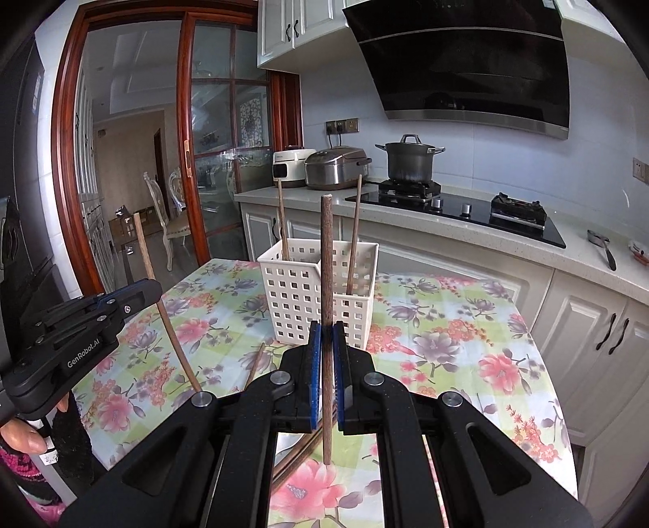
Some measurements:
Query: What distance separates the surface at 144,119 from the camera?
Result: Maybe 3.432 meters.
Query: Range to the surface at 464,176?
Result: That's 1.026 meters.
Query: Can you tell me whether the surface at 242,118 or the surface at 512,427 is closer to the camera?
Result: The surface at 512,427 is nearer.
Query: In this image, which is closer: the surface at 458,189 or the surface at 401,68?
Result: It's the surface at 401,68.
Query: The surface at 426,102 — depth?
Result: 0.885 meters from the camera.
